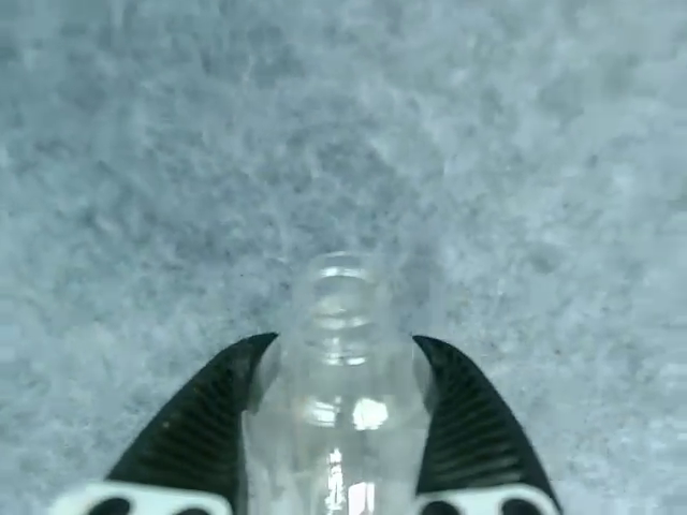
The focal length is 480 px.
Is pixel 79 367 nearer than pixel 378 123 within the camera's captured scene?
No

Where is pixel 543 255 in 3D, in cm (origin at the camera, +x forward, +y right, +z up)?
(11.4, 4.4, 0.1)

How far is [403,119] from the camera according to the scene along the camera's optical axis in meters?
0.102

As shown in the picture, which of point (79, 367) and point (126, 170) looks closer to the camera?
point (126, 170)

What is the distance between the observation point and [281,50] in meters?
0.097

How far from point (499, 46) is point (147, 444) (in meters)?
0.097

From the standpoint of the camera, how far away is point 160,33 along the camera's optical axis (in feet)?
0.317

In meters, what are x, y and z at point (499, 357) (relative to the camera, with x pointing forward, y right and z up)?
(0.127, 0.038, -0.026)

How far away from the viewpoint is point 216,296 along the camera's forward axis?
0.122 metres

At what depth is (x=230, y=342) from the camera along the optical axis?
12.8 centimetres

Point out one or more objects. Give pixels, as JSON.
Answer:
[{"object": "clear bottle", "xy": [341, 306]}]

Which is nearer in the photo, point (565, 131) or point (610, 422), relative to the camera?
point (565, 131)

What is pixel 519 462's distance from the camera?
8.2cm

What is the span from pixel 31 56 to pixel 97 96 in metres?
0.015

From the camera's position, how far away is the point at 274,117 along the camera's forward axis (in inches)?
4.04

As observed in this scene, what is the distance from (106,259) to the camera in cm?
11.9

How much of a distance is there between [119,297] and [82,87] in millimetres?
51

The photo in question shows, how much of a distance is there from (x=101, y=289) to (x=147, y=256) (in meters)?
0.016
